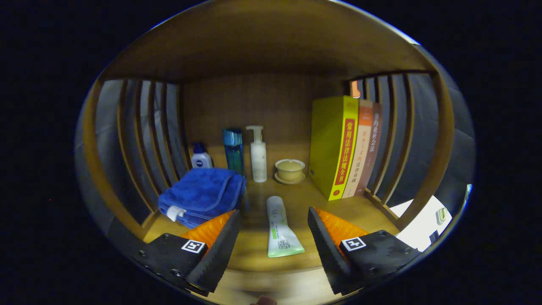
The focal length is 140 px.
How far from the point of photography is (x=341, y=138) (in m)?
0.252

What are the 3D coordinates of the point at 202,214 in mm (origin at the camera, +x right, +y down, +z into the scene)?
(-131, 117, 209)

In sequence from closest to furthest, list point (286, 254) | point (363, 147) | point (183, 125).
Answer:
point (286, 254)
point (363, 147)
point (183, 125)

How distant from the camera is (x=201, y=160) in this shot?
1.254 feet

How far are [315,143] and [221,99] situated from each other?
0.307 m

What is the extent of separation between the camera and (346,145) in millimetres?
257

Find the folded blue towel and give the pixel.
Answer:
(202, 195)

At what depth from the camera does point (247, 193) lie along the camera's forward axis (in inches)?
14.22

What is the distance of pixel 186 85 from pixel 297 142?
0.415 metres

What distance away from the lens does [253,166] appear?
401mm

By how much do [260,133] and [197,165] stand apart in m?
0.229

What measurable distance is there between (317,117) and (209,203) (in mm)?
347

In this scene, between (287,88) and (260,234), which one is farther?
(287,88)

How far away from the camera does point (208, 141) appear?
395 millimetres

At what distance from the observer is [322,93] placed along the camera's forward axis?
35.5 centimetres

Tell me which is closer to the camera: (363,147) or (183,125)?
(363,147)

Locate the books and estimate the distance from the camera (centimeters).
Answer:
[345,148], 26.0 centimeters

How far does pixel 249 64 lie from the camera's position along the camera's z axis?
24.4cm

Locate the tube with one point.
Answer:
[280,228]

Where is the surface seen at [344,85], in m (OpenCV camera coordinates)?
(0.224, -0.264, 0.342)
